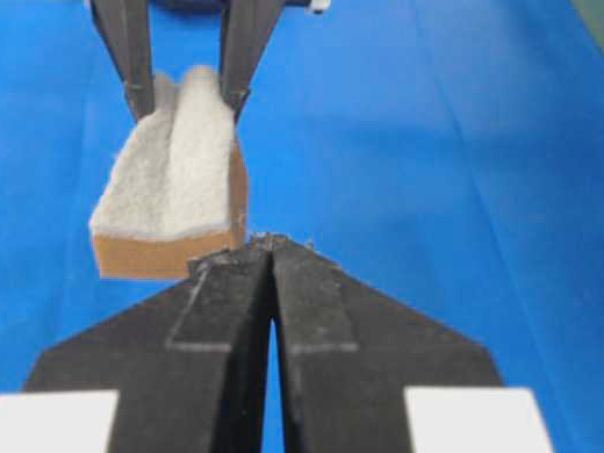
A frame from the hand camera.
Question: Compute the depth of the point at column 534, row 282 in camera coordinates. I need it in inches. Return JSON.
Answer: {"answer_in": 18.8}

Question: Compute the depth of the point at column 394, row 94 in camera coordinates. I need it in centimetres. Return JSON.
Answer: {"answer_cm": 62.1}

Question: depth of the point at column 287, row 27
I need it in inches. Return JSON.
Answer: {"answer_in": 27.2}

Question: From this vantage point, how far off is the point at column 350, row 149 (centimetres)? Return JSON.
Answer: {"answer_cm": 56.8}

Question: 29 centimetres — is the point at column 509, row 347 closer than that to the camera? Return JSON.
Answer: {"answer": false}

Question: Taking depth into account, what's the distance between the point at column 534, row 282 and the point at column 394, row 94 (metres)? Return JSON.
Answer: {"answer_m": 0.215}

